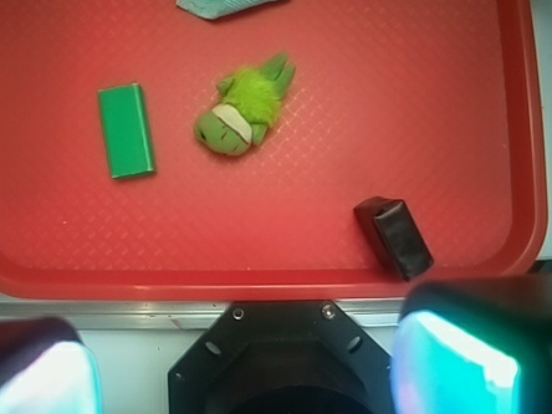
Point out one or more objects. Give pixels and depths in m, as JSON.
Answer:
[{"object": "black box", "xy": [395, 236], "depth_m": 0.264}]

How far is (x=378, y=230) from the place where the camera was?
0.265m

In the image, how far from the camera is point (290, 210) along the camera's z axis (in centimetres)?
29.7

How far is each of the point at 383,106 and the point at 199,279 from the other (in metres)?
0.183

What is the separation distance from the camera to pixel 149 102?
29.3 centimetres

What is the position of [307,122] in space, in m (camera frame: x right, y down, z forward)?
(0.023, -0.062, 0.300)

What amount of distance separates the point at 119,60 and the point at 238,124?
107 millimetres

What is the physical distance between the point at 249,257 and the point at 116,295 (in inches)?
3.72

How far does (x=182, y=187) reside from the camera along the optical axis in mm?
292

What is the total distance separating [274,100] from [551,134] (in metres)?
0.224

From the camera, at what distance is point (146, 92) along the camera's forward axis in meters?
0.293

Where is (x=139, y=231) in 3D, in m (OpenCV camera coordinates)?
(-0.097, 0.018, 0.289)

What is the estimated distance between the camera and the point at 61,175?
286mm

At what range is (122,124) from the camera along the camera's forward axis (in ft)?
0.925

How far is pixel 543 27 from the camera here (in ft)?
1.053
